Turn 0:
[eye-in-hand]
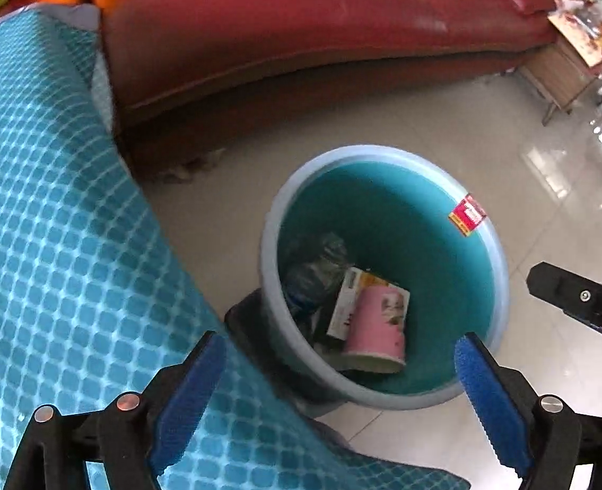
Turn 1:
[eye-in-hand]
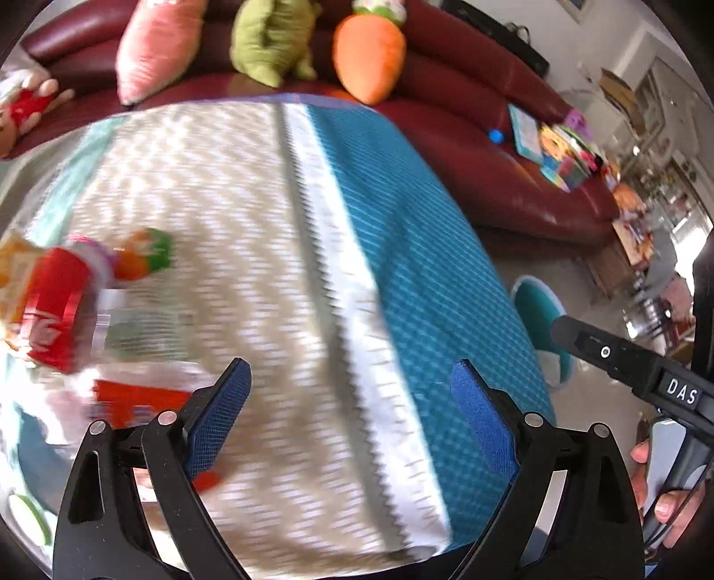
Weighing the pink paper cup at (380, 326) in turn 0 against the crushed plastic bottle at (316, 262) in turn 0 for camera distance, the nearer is the pink paper cup.
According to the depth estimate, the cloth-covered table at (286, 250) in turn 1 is 26 cm from the camera.
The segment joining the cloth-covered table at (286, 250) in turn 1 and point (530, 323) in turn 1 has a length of 57 cm.
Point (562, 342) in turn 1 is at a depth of 12 cm.
